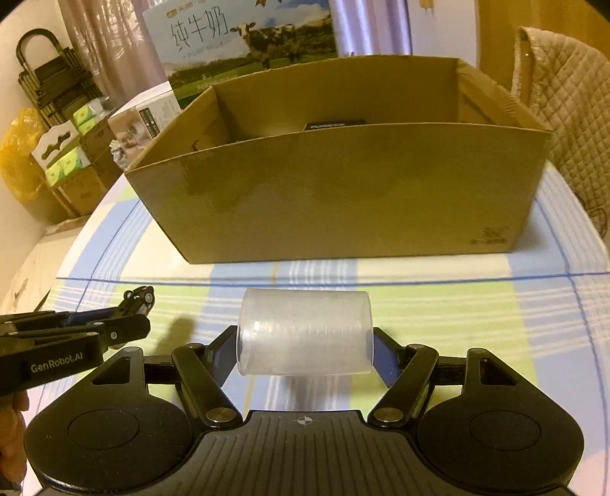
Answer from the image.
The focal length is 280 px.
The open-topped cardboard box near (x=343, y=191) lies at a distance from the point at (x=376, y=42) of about 1.259 m.
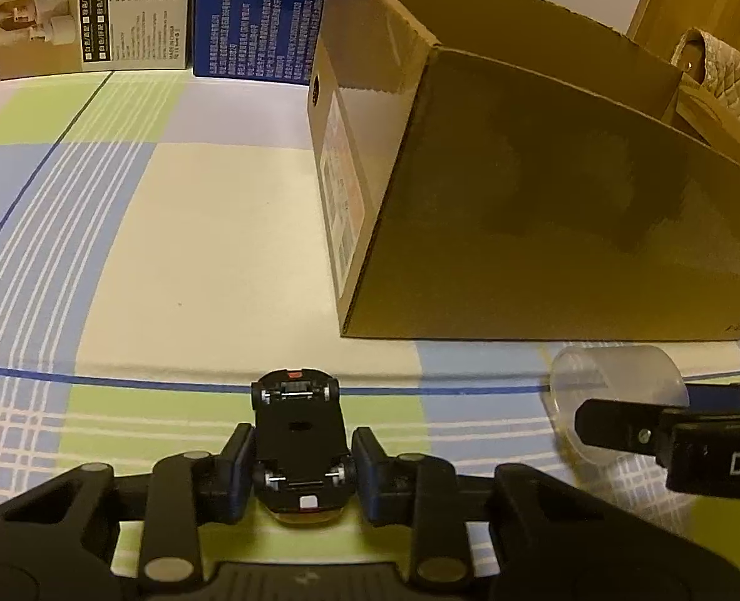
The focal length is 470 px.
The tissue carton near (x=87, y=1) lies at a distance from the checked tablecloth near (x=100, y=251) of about 0.242 m.
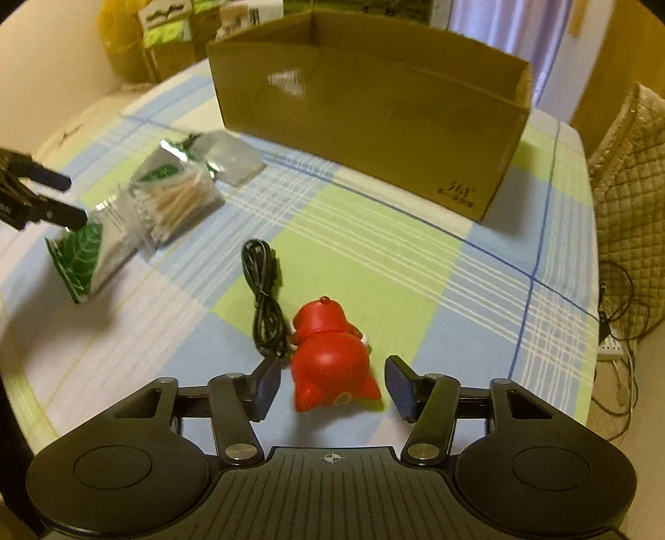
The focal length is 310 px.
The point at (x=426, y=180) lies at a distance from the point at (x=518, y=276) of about 0.123 m.
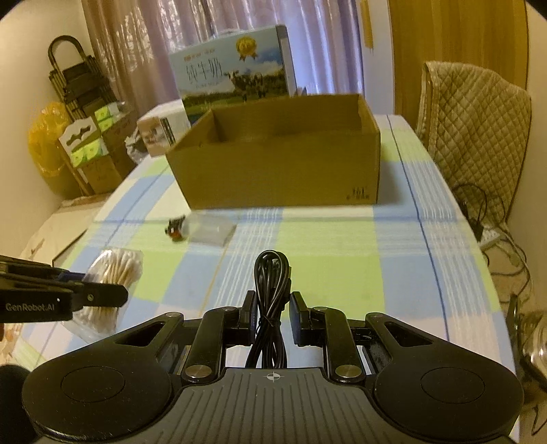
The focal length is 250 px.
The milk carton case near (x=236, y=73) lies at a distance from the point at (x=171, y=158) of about 0.274 m.
